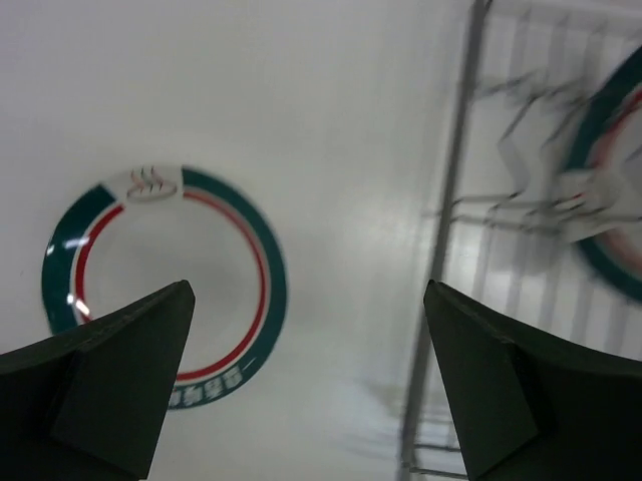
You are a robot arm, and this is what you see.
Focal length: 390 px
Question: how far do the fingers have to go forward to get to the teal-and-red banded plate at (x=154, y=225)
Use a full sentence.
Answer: Counting only the direction the gripper points, the teal-and-red banded plate at (x=154, y=225) is ahead of the jaw tips by 0.142 metres.

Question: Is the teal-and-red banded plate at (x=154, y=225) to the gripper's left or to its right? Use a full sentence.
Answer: In this image, the teal-and-red banded plate at (x=154, y=225) sits on the gripper's left.

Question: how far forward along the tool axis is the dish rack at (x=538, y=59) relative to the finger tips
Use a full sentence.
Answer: The approach-axis offset between the TCP and the dish rack is 0.247 metres.

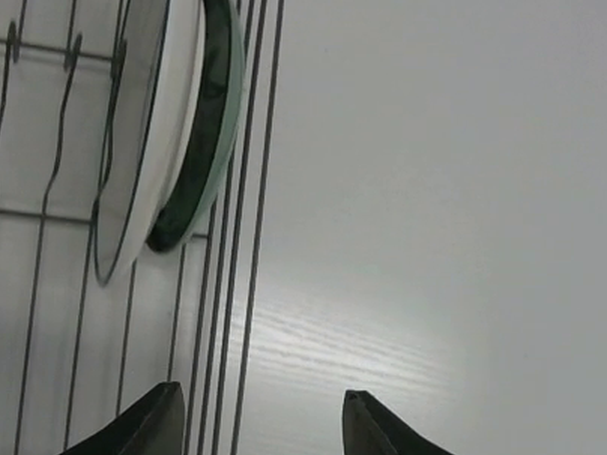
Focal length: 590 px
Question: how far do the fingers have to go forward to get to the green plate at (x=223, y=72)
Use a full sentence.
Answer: Counting only the direction the gripper points, the green plate at (x=223, y=72) is ahead of the jaw tips by 0.186 metres.

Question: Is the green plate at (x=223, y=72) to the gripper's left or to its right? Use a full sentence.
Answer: In this image, the green plate at (x=223, y=72) sits on the gripper's left.

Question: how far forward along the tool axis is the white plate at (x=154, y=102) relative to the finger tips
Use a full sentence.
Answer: The approach-axis offset between the TCP and the white plate at (x=154, y=102) is 0.129 metres.

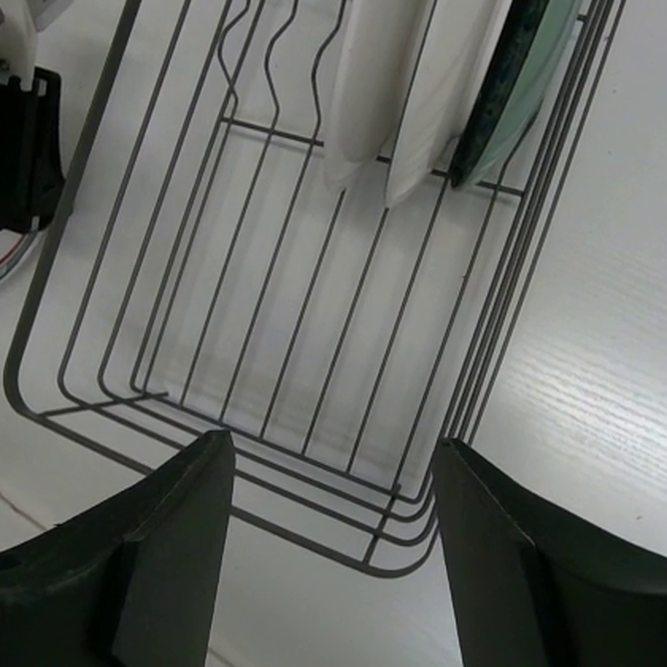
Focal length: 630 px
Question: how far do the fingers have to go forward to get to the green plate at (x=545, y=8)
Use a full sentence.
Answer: Counting only the direction the gripper points, the green plate at (x=545, y=8) is ahead of the jaw tips by 0.186 metres.

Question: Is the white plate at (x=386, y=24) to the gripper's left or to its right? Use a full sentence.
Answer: In this image, the white plate at (x=386, y=24) sits on the gripper's right.

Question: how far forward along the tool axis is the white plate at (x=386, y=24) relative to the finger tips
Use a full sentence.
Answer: The approach-axis offset between the TCP and the white plate at (x=386, y=24) is 0.170 metres.

